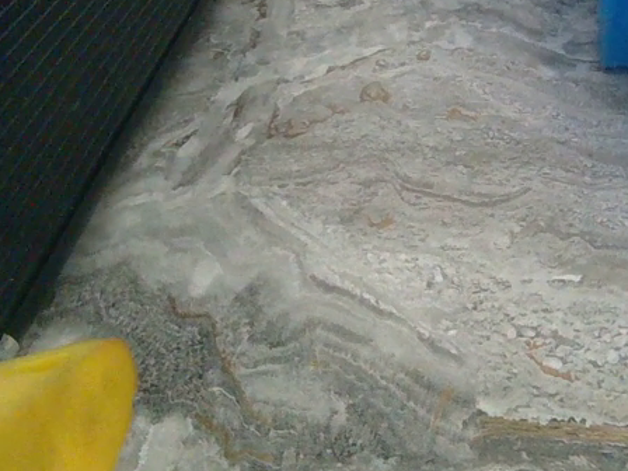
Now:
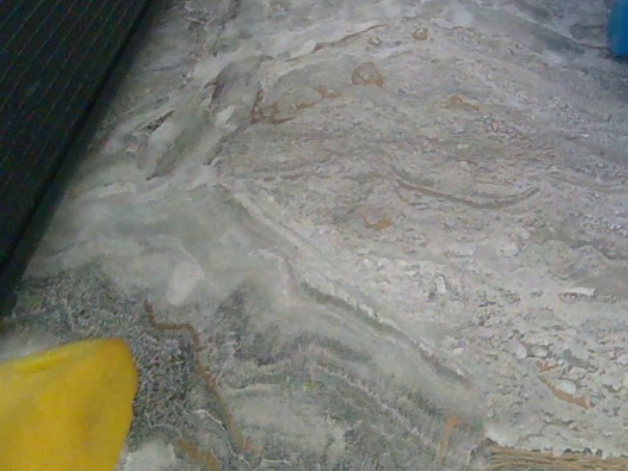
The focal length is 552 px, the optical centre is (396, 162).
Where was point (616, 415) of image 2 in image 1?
[599, 387]
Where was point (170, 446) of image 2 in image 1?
[188, 419]
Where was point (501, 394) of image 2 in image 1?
[491, 370]
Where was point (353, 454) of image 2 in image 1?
[354, 425]
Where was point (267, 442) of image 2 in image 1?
[275, 415]
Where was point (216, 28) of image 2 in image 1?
[238, 57]
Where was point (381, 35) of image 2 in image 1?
[388, 58]
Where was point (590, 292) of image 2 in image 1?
[578, 278]
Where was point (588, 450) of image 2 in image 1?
[572, 419]
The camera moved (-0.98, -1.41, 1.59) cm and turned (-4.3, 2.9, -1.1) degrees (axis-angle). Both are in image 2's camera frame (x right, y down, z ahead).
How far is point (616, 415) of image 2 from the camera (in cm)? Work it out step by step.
In image 1: (599, 387)
Lens distortion: small
Without the rotation = (599, 387) rotated by (4.3, -2.9, 1.1) degrees = (559, 340)
Disparity in y = 340 - 415 = -75 px
Pixels from centre = 340 - 162 = 178 px
Depth = (focal length · move down - pixels from centre · move ahead) / disparity = (552 · (-1.41) - 178 · 1.59) / (-75) = (-778.32 - 283.02) / (-75) = -1061.34 / (-75) = 14.2 cm
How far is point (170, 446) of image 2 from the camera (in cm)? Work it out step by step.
In image 1: (188, 419)
Lens distortion: small
Without the rotation = (188, 419) rotated by (4.3, -2.9, 1.1) degrees = (158, 371)
Disparity in y = 371 - 446 = -75 px
Pixels from centre = 371 - 162 = 209 px
Depth = (focal length · move down - pixels from centre · move ahead) / disparity = (552 · (-1.41) - 209 · 1.59) / (-75) = (-778.32 - 332.31) / (-75) = -1110.63 / (-75) = 14.8 cm
